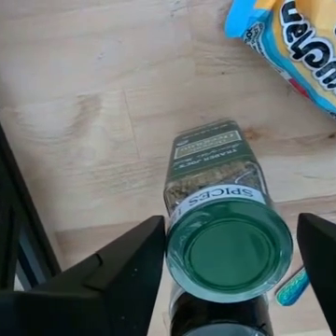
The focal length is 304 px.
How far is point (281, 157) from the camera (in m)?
0.203
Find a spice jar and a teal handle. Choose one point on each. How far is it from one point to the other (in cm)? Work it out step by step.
Spice jar: at (222, 219), depth ≈ 9.8 cm
Teal handle: at (293, 286), depth ≈ 24.6 cm
Difference across the image ≈ 10.4 cm
Depth difference = 24.6 - 9.8 = 14.8 cm
Straight-line distance = √(difference across the image² + depth difference²) = √(10.4² + 14.8²) = 18.1 cm
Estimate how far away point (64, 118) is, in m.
0.194
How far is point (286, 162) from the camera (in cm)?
20.4
